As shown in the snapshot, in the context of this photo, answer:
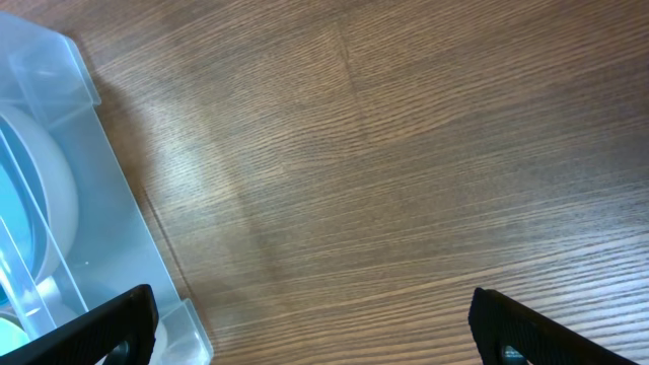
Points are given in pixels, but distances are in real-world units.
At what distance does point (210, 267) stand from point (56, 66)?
21.5cm

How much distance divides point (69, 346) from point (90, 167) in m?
0.293

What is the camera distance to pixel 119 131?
0.305m

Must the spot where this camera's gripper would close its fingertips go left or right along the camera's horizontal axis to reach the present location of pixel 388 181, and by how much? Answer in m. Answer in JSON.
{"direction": "right", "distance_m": 0.054}

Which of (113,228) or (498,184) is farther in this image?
(113,228)

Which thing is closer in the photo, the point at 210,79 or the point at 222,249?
the point at 210,79

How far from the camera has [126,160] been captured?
0.309 m

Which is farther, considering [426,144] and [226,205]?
[226,205]

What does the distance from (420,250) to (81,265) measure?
33.4cm

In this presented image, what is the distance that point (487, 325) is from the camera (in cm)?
8.7

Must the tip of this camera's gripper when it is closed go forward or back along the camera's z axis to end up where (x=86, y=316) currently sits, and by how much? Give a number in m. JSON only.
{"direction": "back", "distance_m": 0.024}

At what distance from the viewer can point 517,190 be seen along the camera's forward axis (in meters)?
0.245

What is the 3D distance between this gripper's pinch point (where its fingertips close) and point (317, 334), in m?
0.228

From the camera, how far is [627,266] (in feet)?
0.783

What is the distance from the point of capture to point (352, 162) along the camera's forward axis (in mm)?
266

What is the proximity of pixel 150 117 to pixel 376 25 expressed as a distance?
0.691 feet

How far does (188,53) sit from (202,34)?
0.020m

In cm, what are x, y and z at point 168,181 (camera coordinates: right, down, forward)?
(-14.1, 0.0, 30.3)

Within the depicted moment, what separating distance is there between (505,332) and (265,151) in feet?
0.752

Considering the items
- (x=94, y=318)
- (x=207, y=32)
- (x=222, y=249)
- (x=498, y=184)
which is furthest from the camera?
(x=222, y=249)

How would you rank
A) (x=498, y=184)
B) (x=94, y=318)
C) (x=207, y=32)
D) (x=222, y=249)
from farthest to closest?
(x=222, y=249), (x=207, y=32), (x=498, y=184), (x=94, y=318)

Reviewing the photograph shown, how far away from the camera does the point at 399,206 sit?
0.869 feet

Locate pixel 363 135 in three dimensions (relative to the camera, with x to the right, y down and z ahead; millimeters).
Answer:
(33, -37, 261)

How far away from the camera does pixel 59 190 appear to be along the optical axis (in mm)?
263

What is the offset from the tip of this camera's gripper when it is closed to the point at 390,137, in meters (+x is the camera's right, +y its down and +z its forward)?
(0.054, -0.069, 0.163)

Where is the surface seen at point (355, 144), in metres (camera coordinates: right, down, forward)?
(0.027, -0.030, 0.264)

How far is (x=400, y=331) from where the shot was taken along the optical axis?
0.282 meters
